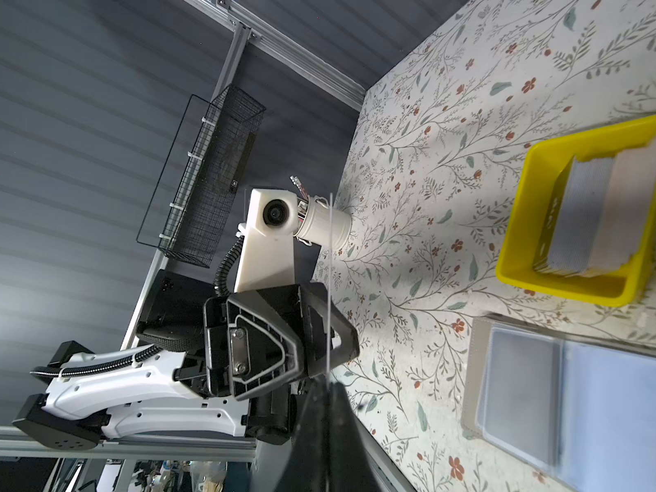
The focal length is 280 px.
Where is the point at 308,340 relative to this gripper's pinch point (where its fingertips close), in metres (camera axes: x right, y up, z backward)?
(-0.014, -0.018, -0.114)

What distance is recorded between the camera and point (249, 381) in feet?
0.574

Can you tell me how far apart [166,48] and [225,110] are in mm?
185

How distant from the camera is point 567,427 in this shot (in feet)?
0.694

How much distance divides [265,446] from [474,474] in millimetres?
605

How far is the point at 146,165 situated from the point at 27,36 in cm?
31.7

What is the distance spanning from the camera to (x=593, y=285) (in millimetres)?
209

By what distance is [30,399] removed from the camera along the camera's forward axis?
334mm

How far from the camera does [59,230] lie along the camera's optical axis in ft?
1.986

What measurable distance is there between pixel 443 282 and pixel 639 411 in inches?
7.83

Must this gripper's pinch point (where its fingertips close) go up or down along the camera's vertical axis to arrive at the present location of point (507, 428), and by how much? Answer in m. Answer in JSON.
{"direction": "down", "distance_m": 0.100}

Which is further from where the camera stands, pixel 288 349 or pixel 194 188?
pixel 194 188

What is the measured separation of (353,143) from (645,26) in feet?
1.960

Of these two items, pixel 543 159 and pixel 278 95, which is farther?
pixel 278 95

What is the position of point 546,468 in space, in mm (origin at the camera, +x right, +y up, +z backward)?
(169, -160, -214)

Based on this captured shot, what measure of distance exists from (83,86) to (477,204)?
0.829 meters

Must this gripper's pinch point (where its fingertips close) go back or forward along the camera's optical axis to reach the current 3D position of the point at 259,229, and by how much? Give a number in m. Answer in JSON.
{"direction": "forward", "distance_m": 0.113}

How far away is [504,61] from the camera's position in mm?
377

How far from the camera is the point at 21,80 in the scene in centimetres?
57.2

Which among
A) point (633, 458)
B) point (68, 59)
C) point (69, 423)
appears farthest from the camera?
point (68, 59)

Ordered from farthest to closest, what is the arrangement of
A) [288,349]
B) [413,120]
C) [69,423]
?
[413,120] > [69,423] > [288,349]

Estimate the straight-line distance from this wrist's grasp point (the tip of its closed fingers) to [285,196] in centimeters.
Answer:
14.8

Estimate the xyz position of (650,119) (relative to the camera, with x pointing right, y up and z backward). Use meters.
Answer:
(0.228, 0.084, -0.191)

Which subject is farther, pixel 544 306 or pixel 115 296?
pixel 115 296

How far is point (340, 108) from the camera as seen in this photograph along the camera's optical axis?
865 millimetres

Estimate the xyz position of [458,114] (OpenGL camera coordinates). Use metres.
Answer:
(0.206, 0.196, -0.430)

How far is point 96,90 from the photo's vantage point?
2.027 ft
